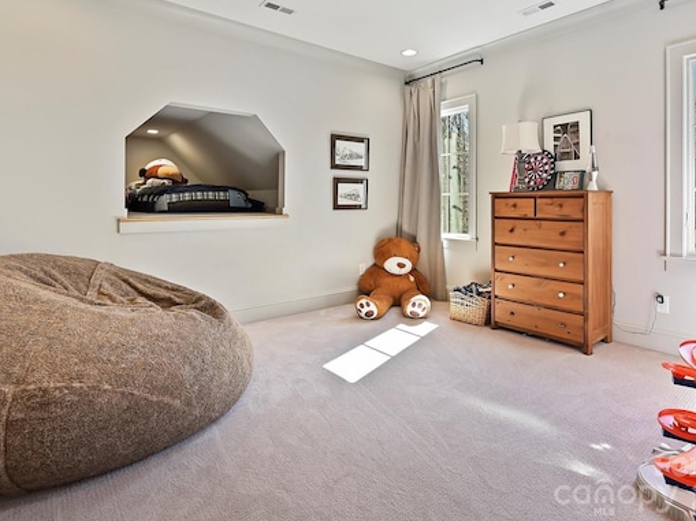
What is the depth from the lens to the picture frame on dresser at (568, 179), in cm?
320.2
